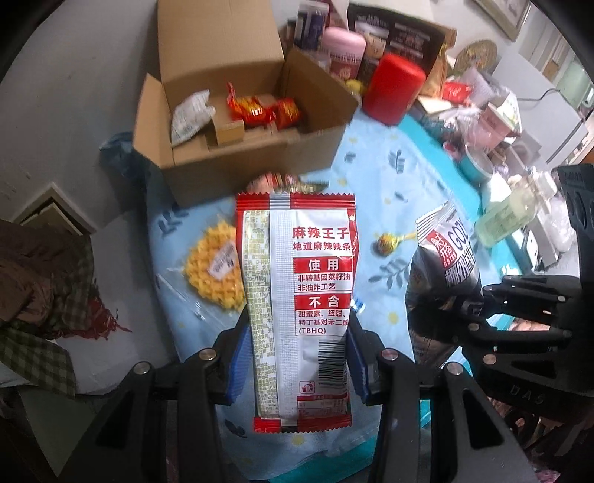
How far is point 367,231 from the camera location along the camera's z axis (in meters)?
0.29

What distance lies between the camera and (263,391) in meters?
0.10

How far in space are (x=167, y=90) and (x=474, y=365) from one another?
49.7 cm

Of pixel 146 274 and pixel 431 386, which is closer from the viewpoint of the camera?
pixel 431 386

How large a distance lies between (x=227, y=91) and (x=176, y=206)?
254 mm

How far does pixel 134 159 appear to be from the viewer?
0.37 metres

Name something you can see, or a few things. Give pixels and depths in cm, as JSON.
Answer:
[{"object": "open cardboard box", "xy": [244, 163], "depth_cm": 24.2}, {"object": "red spicy-strip packet", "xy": [297, 282], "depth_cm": 10.1}]

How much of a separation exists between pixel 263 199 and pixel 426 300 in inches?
4.23

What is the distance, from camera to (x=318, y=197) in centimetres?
10.7

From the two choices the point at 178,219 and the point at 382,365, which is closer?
the point at 382,365

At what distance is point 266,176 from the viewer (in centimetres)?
26.1

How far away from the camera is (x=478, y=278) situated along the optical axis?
10.0 centimetres

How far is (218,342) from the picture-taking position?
8.7 cm

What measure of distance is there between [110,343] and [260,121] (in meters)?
0.62

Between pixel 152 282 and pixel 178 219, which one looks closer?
pixel 178 219

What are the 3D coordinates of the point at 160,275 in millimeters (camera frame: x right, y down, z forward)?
(-161, 29, 238)

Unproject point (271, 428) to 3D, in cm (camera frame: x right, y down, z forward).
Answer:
(-1.4, 9.8, 9.8)

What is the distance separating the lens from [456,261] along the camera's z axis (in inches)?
3.82
